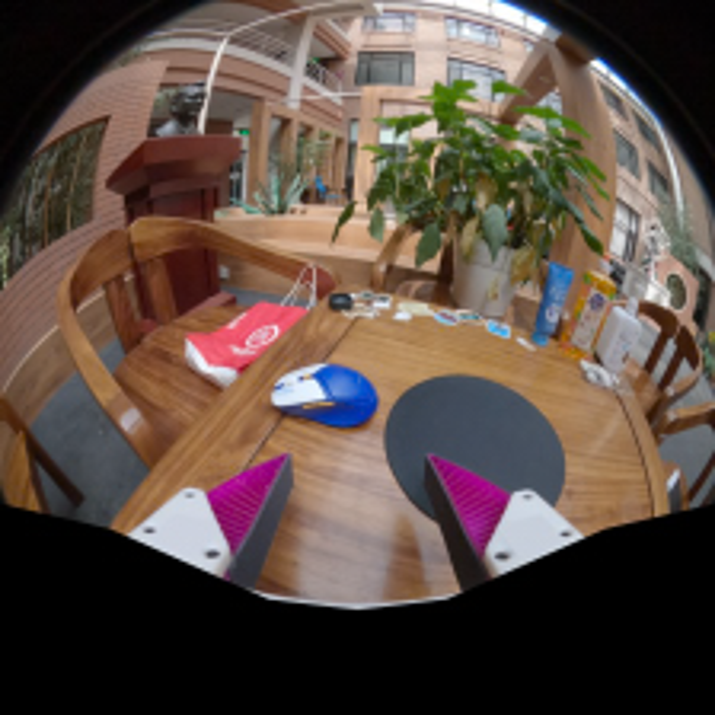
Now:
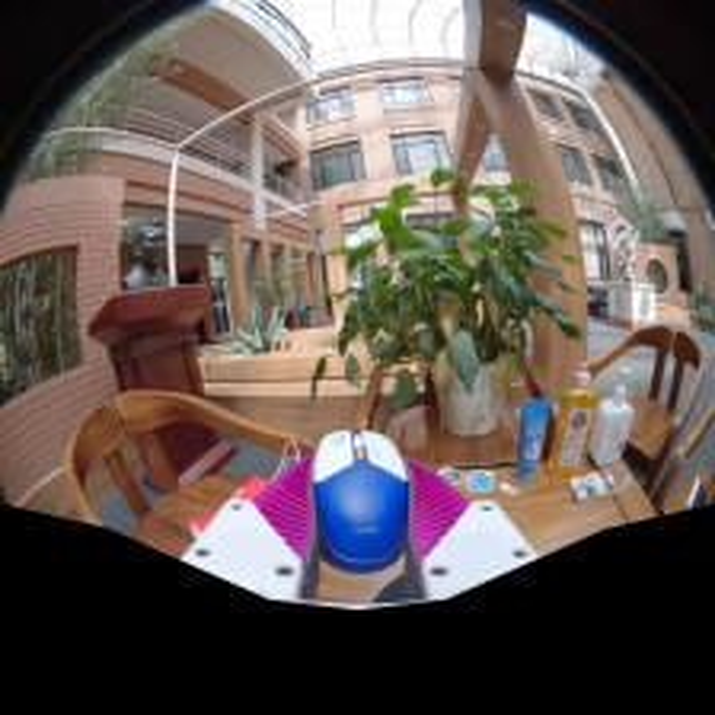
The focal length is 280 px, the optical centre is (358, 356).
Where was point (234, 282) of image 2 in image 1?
[256, 153]
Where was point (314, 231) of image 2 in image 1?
[348, 120]
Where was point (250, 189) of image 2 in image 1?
[290, 75]
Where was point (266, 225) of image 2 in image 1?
[300, 106]
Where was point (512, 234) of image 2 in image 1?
[556, 152]
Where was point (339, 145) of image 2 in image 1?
[392, 52]
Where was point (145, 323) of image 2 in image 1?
[170, 166]
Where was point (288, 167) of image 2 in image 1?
[334, 62]
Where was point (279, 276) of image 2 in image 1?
[303, 153]
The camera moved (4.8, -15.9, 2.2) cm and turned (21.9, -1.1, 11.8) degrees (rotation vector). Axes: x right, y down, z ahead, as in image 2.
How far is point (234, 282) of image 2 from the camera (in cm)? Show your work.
In image 1: (256, 153)
Lens distortion: too large to triangulate
Depth by eye ≈ 507.2 cm
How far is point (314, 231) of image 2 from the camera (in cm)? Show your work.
In image 1: (348, 120)
Lens distortion: too large to triangulate
Depth by eye ≈ 795.5 cm
